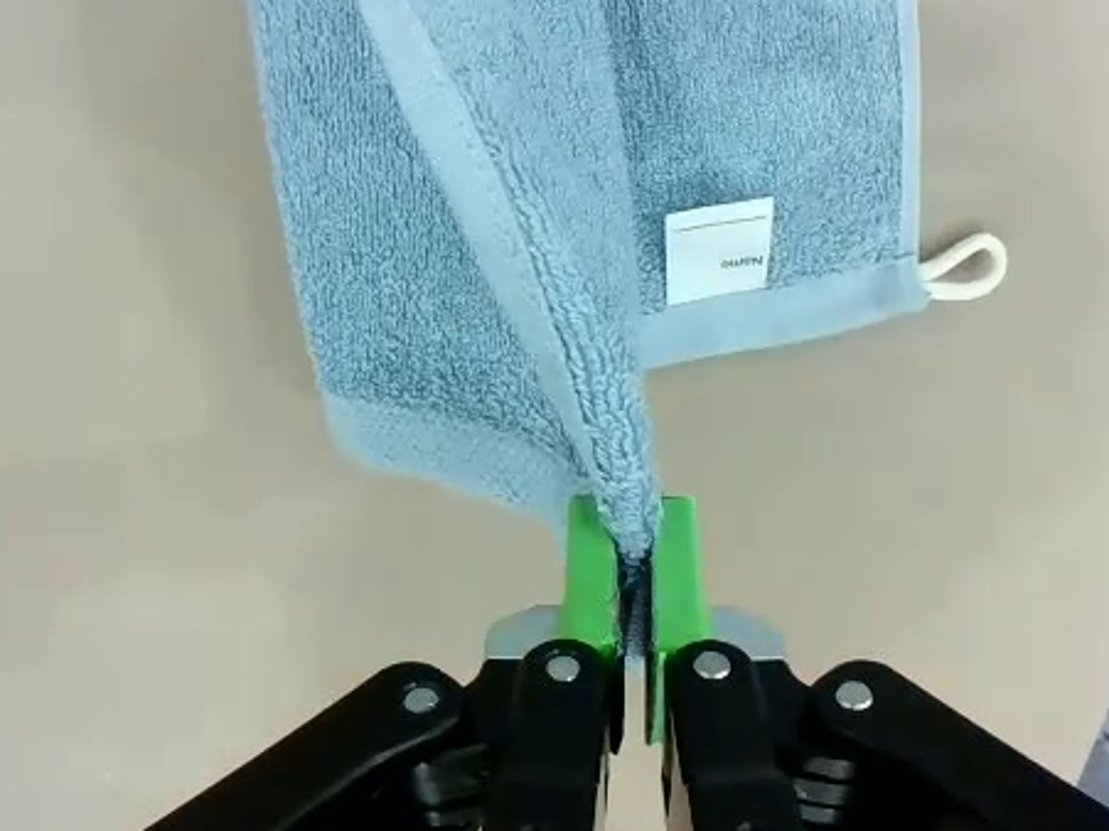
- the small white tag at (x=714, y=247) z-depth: 10 inches.
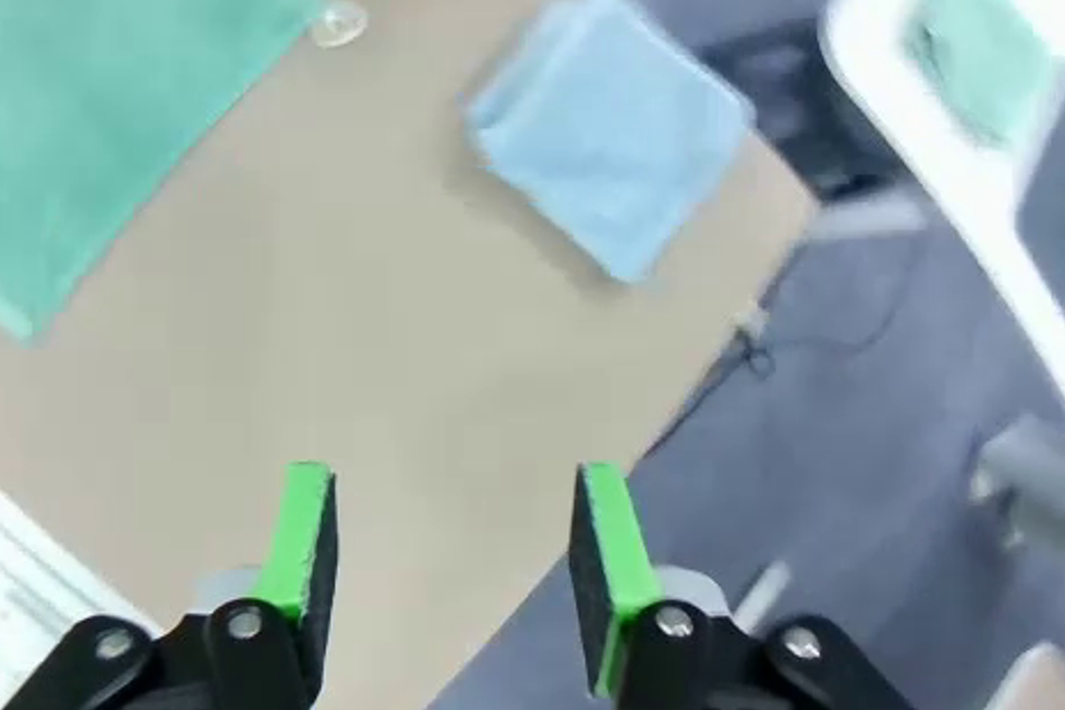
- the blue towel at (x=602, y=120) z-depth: 24 inches.
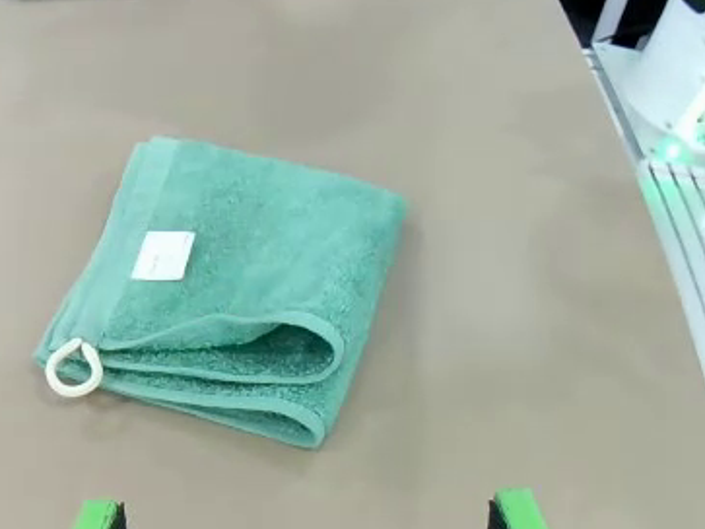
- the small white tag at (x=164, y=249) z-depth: 16 inches.
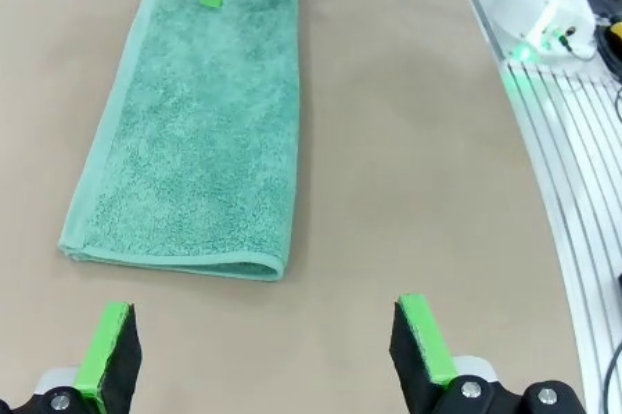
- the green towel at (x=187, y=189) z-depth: 15 inches.
